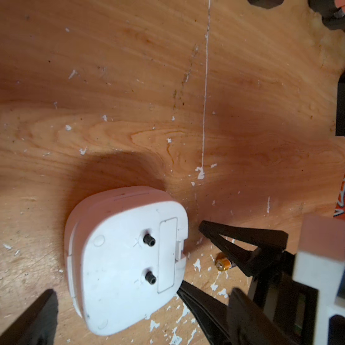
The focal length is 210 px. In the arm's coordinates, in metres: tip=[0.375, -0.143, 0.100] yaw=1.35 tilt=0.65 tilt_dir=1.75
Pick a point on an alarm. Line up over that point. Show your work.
Alarm: at (124, 262)
Going straight down, the gripper lands at: (103, 256)
Offset right in the image ≈ 0.014 m
Offset up in the image ≈ -0.009 m
Image right, in the arm's axes = (cos(yaw), sin(yaw)) = (cos(1.35), sin(1.35)) = (0.219, 0.976)
Image up, in the arm's axes = (-sin(yaw), cos(yaw)) = (-0.976, 0.219)
Move = offset right × image right + offset up × image up = 0.014 × (0.219, 0.976) + (-0.009) × (-0.976, 0.219) = (0.012, 0.012) m
New position = tip + move = (0.375, -0.143) + (0.012, 0.012) = (0.387, -0.131) m
Length of the move = √(0.012² + 0.012²) = 0.017 m
Lined up before the move (within 0.02 m)? 0.017 < 0.02, so yes
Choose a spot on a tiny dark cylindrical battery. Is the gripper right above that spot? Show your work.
Tiny dark cylindrical battery: at (223, 265)
Going straight down, the gripper lands at: (103, 256)
Offset right in the image ≈ 0.172 m
Offset up in the image ≈ -0.086 m
Image right, in the arm's axes = (cos(yaw), sin(yaw)) = (cos(1.35), sin(1.35)) = (0.219, 0.976)
Image up, in the arm's axes = (-sin(yaw), cos(yaw)) = (-0.976, 0.219)
Move = offset right × image right + offset up × image up = 0.172 × (0.219, 0.976) + (-0.086) × (-0.976, 0.219) = (0.122, 0.149) m
New position = tip + move = (0.375, -0.143) + (0.122, 0.149) = (0.497, 0.006) m
Length of the move = √(0.122² + 0.149²) = 0.193 m
Lined up (within 0.02 m)? 0.193 ≥ 0.02, so no
